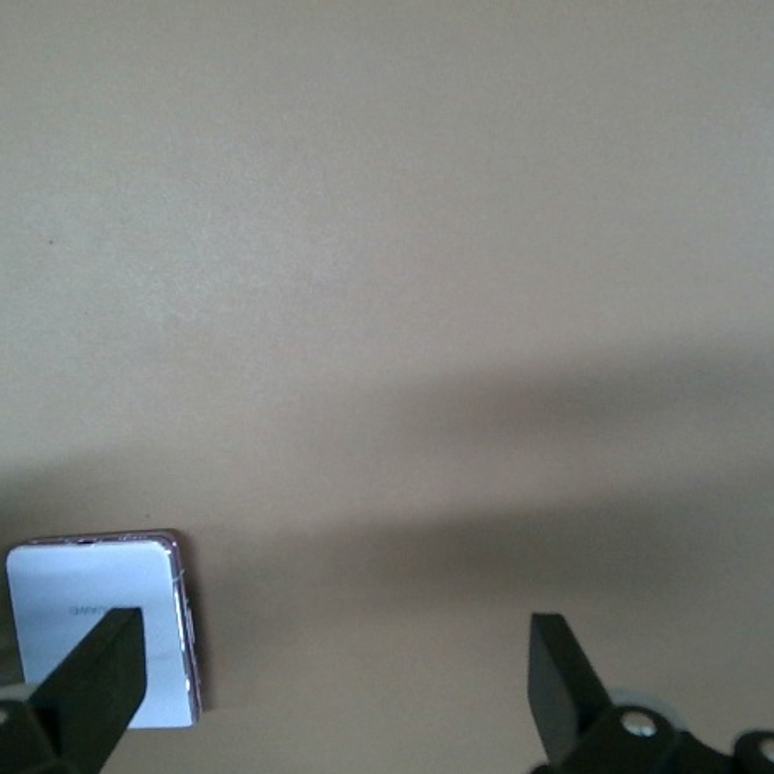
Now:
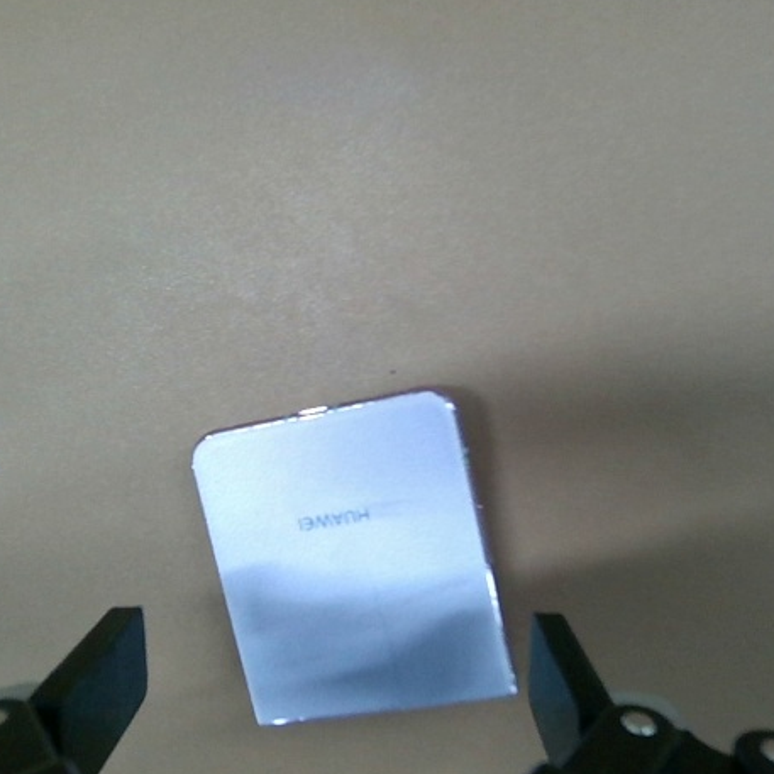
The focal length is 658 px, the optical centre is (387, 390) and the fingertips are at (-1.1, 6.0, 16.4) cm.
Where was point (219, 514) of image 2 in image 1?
[20, 598]
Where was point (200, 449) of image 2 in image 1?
[12, 555]
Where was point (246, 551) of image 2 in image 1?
[35, 623]
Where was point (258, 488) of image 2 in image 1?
[46, 585]
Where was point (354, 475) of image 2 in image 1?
[106, 586]
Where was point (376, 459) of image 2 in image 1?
[120, 578]
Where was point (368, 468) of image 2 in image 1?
[114, 583]
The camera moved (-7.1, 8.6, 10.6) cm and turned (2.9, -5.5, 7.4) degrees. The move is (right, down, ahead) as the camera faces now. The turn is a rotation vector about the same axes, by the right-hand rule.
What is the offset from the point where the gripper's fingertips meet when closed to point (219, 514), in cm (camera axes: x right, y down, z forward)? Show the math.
In image 1: (20, 598)
Lens distortion: small
With the camera's turn undone = (20, 598) rotated by (-2.9, 5.5, -7.4) degrees = (123, 666)
Shift in y = 666 − 514 = 152 px
Pixels from centre = 666 − 390 = 276 px
Depth = (focal length × move down − pixels from centre × move ahead) / shift = (658 × 8.6 − 276 × 10.6) / 152 = (5658.8 − 2925.6) / 152 = 2733.2 / 152 = 18.0 cm
Right of the camera = (x − centre x) × depth / focal length = (219 − 387) × 18.0 / 658 = -4.6 cm
Down from the camera = (y − centre y) × depth / focal length = (514 − 390) × 18.0 / 658 = 3.4 cm
From the fingertips = (right, down, depth) − fingertips = (-4.6, 3.4, 18.0) − (-1.1, 6.0, 16.4) = (-3.5, -2.6, 1.6) cm
Is that point where the fingertips would close? no
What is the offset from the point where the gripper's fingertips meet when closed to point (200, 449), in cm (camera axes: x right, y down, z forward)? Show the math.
In image 1: (12, 555)
Lens distortion: small
With the camera's turn undone = (12, 555) rotated by (-2.9, 5.5, -7.4) degrees = (112, 624)
Shift in y = 624 − 449 = 175 px
Pixels from centre = 624 − 390 = 234 px
Depth = (focal length × move down − pixels from centre × move ahead) / shift = (658 × 8.6 − 234 × 10.6) / 175 = (5658.8 − 2480.4) / 175 = 3178.4 / 175 = 18.2 cm
Right of the camera = (x − centre x) × depth / focal length = (200 − 387) × 18.2 / 658 = -5.2 cm
Down from the camera = (y − centre y) × depth / focal length = (449 − 390) × 18.2 / 658 = 1.6 cm
From the fingertips = (right, down, depth) − fingertips = (-5.2, 1.6, 18.2) − (-1.1, 6.0, 16.4) = (-4.1, -4.4, 1.8) cm
Is that point where the fingertips would close? no
